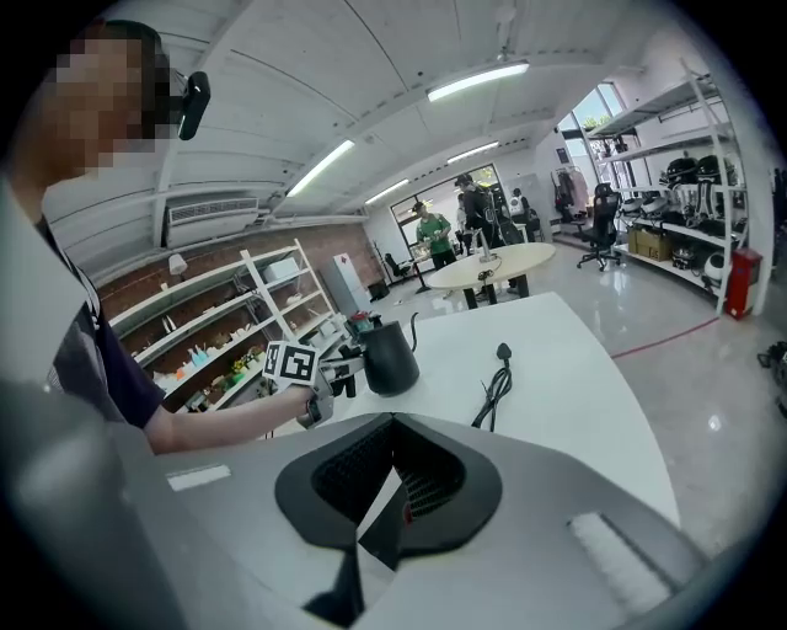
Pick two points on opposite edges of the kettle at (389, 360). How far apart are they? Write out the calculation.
Actual size ≈ 17.4 cm
Edges: (388, 322), (390, 396)
Size in pixels = √((390 - 388)² + (396 - 322)²) = 74 px
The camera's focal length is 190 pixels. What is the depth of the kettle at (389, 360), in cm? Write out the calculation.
Depth = focal length × actual size / size in pixels = 190 × 17.4 / 74 = 44.7 cm
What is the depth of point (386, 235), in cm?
542.3
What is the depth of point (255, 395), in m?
2.21
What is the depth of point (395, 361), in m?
0.41
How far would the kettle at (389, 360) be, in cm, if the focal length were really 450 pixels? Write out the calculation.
Depth = focal length × actual size / size in pixels = 450 × 17.4 / 74 = 105.8 cm
